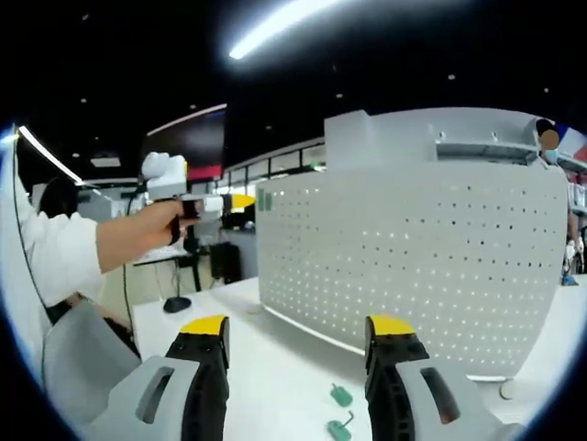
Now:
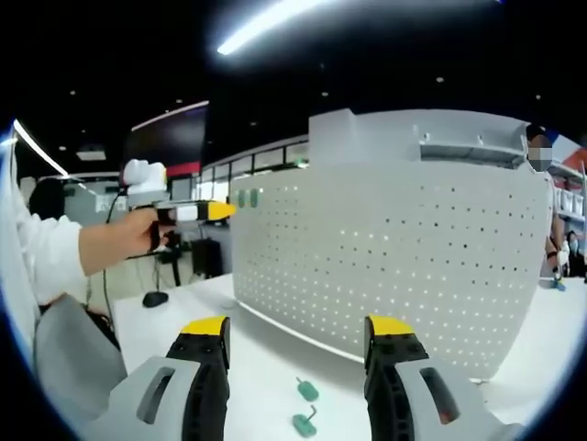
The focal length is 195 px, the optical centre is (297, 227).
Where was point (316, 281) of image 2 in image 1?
[338, 281]
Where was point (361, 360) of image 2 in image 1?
hidden
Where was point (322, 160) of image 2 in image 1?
[338, 162]
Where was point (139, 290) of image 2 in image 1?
[160, 296]
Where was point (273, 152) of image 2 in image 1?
[289, 156]
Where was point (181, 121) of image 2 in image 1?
[199, 125]
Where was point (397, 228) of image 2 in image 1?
[416, 227]
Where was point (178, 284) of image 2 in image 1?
[198, 289]
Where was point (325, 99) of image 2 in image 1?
[339, 101]
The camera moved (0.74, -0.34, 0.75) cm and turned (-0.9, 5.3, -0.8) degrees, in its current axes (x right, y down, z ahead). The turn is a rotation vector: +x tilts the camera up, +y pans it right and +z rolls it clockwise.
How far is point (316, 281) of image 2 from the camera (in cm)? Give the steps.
Match in image 1: (338, 281)
Lens distortion: small
Without the rotation = (338, 281) rotated by (0.9, -5.3, 0.8) degrees = (319, 277)
Disparity in y = 277 - 281 = -4 px, too small to triangulate
Depth ≈ 36.3 cm
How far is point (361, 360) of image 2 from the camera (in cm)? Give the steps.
Match in image 1: hidden, so can't triangulate
Depth ≈ 30.3 cm
